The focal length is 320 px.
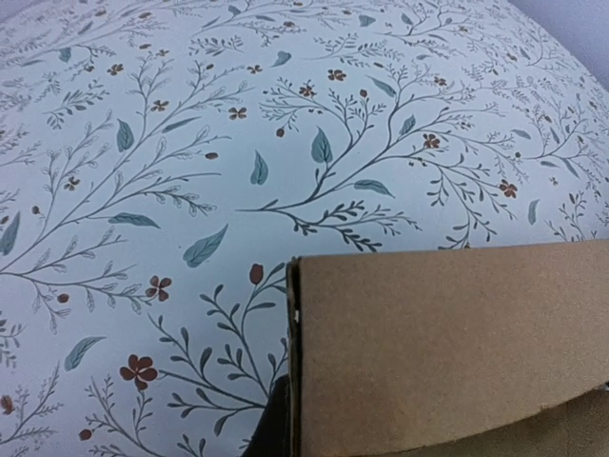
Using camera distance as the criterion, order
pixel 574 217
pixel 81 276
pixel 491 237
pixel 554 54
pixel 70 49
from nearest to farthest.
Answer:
1. pixel 81 276
2. pixel 491 237
3. pixel 574 217
4. pixel 70 49
5. pixel 554 54

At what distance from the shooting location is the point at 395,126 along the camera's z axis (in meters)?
0.233

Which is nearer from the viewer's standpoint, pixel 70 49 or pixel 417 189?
pixel 417 189

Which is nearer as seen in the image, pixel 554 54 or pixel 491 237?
pixel 491 237

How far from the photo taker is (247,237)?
0.180m

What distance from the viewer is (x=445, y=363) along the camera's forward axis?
0.180 ft

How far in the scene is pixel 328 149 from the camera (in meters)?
0.215

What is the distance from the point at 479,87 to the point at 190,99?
27.5 centimetres

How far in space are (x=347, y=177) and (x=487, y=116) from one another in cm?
16.8

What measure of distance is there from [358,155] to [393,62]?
5.17 inches

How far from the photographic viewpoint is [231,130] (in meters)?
0.214

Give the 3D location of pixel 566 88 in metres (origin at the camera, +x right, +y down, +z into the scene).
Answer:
(0.378, -0.193, 0.328)

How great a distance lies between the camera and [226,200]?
190 millimetres

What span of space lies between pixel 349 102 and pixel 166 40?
18.8cm

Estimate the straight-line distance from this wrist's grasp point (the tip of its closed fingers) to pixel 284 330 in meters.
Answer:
0.067

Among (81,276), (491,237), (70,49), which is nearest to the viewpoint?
(81,276)

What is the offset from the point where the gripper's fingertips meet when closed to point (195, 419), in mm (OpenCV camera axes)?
(-52, 43, 41)

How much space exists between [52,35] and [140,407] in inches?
16.18

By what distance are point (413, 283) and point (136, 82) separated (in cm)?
26.6

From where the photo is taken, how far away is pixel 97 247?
0.167 metres

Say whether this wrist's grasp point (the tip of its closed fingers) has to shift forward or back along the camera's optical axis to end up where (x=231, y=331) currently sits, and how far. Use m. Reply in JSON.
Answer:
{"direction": "forward", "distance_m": 0.064}

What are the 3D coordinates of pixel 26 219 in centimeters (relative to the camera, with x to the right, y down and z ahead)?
(-18.9, -0.3, 16.7)

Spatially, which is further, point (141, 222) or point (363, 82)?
point (363, 82)

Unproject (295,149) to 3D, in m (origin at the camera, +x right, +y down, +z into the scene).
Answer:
(-0.004, -0.049, 0.212)

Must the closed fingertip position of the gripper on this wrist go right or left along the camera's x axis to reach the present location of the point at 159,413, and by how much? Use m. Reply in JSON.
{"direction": "left", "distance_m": 0.071}

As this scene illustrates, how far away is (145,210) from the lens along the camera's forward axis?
0.181 meters

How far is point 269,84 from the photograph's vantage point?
0.239 metres
